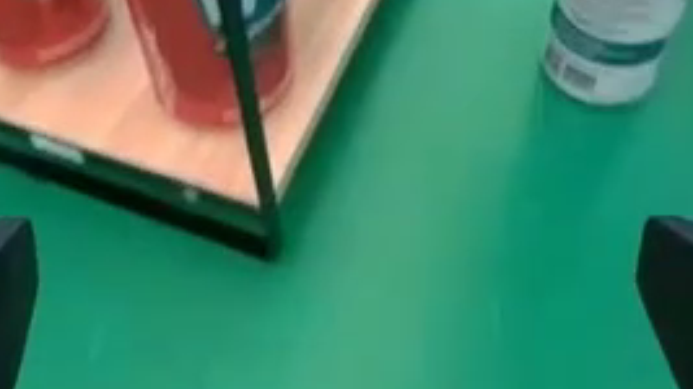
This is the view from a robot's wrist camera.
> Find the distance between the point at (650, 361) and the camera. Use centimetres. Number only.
37.3
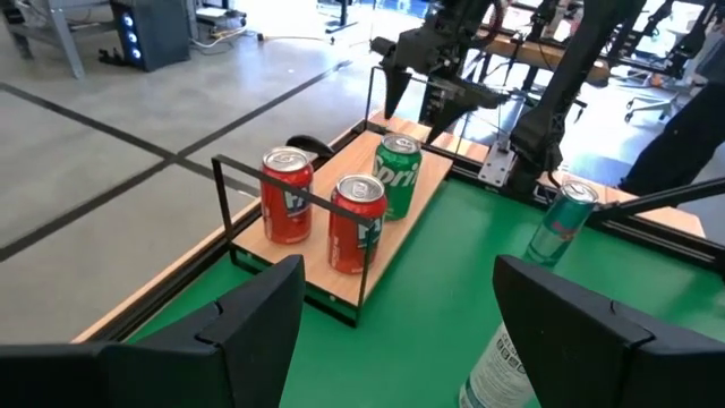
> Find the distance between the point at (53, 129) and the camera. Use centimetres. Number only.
223.7
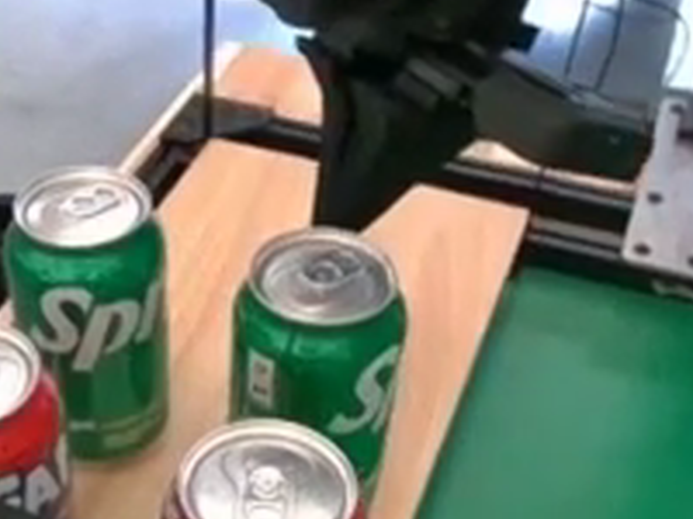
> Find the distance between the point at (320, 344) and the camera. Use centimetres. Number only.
41.0
